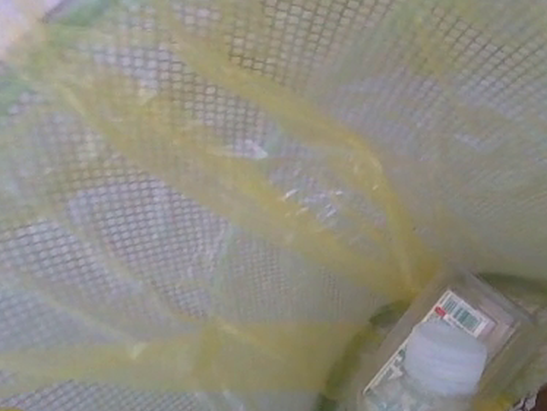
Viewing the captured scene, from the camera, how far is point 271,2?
148 millimetres

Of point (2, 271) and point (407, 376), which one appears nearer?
point (2, 271)

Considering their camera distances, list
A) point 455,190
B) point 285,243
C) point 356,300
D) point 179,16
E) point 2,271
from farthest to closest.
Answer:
point 356,300
point 285,243
point 455,190
point 2,271
point 179,16

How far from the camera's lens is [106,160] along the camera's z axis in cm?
17.4

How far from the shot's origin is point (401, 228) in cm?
25.7

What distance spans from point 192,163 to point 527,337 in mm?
187

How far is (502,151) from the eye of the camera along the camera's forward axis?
187mm

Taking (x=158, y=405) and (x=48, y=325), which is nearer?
(x=48, y=325)

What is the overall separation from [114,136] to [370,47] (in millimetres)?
78

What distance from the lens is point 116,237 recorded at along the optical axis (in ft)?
0.64

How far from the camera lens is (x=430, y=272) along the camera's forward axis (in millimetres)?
298

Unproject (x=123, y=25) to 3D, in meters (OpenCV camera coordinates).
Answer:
(-0.037, -0.045, 0.147)

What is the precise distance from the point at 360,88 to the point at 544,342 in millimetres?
200

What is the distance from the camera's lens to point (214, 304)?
0.800ft

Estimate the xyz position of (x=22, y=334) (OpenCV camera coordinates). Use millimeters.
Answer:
(-78, 40, 183)

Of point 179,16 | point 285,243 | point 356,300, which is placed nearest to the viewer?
point 179,16

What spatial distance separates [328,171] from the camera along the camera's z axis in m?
0.21

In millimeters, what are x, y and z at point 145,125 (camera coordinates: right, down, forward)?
(-37, -24, 172)

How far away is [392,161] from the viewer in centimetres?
20.7

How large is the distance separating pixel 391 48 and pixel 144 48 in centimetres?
6.7

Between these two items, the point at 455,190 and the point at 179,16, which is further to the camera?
the point at 455,190

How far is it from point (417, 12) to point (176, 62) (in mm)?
65

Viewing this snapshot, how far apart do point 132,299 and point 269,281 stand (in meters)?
0.07
